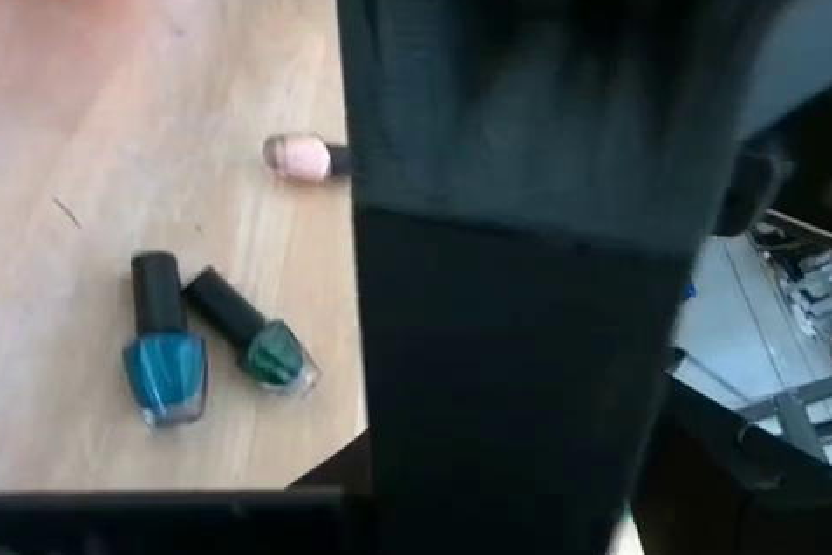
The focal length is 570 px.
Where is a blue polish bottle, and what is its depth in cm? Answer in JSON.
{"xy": [163, 356], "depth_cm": 18.7}
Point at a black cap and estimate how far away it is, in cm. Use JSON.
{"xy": [156, 280], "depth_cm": 20.0}
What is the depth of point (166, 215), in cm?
22.9
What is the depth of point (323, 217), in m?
0.298
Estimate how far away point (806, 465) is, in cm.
6.4
